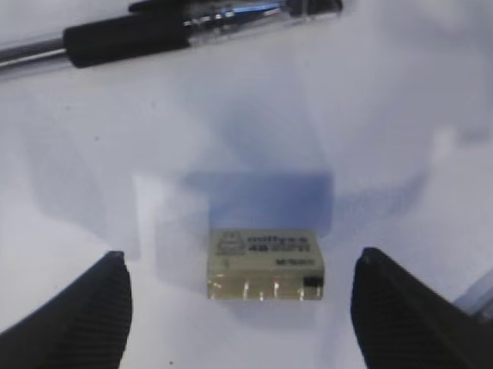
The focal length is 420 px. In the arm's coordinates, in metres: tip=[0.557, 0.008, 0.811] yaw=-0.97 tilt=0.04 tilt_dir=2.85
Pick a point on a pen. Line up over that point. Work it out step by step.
Pen: pixel (209, 14)
Going straight down, the gripper lands at: (239, 261)
Offset right in the image ≈ -0.007 m
Offset up in the image ≈ 0.066 m
Image right, in the arm's axes = (cos(yaw), sin(yaw)) = (cos(-0.97), sin(-0.97)) = (0.565, -0.825)
Image up, in the arm's axes = (-sin(yaw), cos(yaw)) = (0.825, 0.565)
Move = offset right × image right + offset up × image up = -0.007 × (0.565, -0.825) + 0.066 × (0.825, 0.565) = (0.050, 0.043) m
Target = tip + move = (0.557, 0.008) + (0.050, 0.043) = (0.607, 0.051) m
Distance to move = √(0.050² + 0.043²) = 0.066 m
Lined up before moving (within 0.02 m)? 0.066 ≥ 0.02, so no
